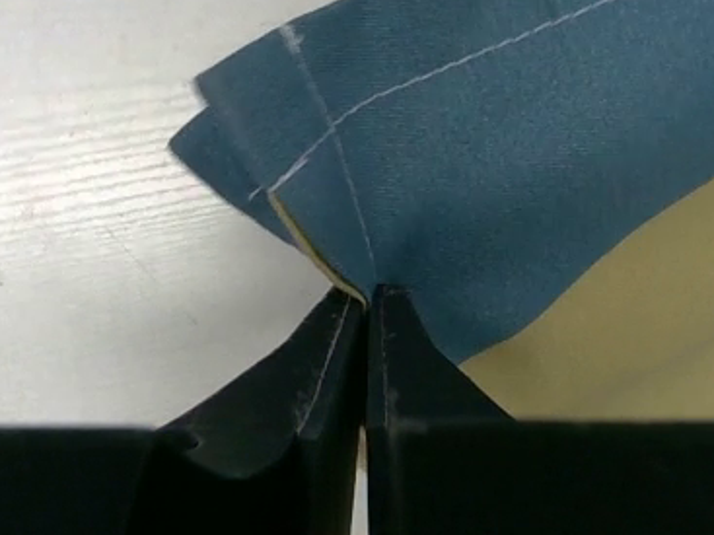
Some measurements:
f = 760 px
What's the depth to the spot at (267, 390)? Use centimetres. About 9.3cm from the camera.
Which is at less depth: the spot at (524, 524) or the spot at (106, 125)? That's the spot at (524, 524).
Find the distance between the spot at (137, 199) and the camera. Use centimetres. The spot at (137, 199) sits about 28.0cm away.
I need to know: is the spot at (294, 308) over 50cm from the camera? no
Give the depth of the spot at (191, 419) relative to the camera. Use centimetres. 8.7cm from the camera.
Please verify whether the lens is less than 20cm from the spot at (713, 249). no
The spot at (524, 524) from the spot at (294, 308), distance? Use centimetres. Estimated: 25.9cm.
how far is it the spot at (191, 419) to the spot at (106, 125)
Use centimetres. Estimated: 21.4cm.
